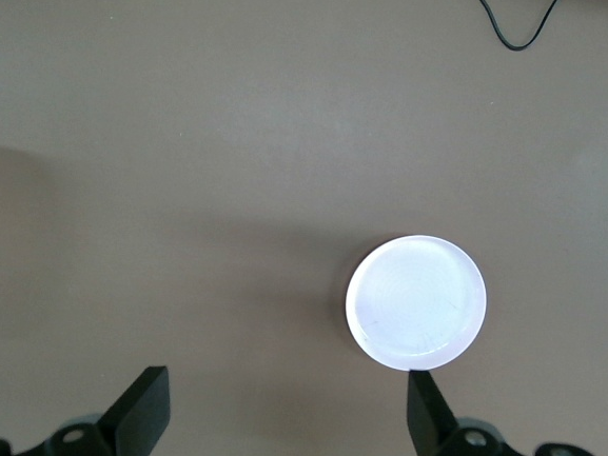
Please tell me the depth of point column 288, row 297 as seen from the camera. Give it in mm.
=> 554 millimeters
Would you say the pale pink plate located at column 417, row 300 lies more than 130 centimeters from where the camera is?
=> no
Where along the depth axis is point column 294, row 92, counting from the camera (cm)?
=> 51.7 centimeters
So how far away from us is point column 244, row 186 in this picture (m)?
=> 0.535 meters
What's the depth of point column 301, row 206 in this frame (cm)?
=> 53.7 centimeters
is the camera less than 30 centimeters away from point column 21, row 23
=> no
